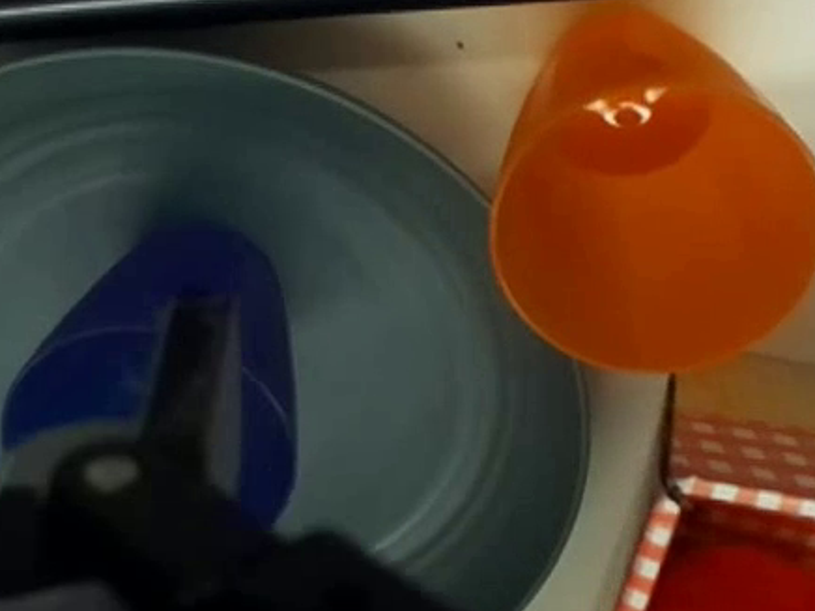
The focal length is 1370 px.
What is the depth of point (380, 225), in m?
0.41
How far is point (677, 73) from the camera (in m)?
0.32
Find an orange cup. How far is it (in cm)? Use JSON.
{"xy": [658, 219], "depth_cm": 38.0}
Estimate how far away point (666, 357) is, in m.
0.34
